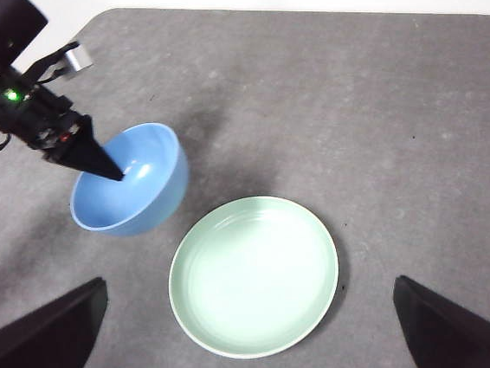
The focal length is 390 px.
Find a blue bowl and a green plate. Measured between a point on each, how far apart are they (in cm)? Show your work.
Blue bowl: at (132, 201), depth ≈ 45.3 cm
Green plate: at (254, 280), depth ≈ 46.1 cm
Difference across the image ≈ 16.9 cm
Depth difference = 46.1 - 45.3 = 0.8 cm
Distance = √(difference across the image² + depth difference²) = √(16.9² + 0.8²) = 16.9 cm
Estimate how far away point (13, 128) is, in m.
0.365
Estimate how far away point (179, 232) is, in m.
0.530
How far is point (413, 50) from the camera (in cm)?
63.5
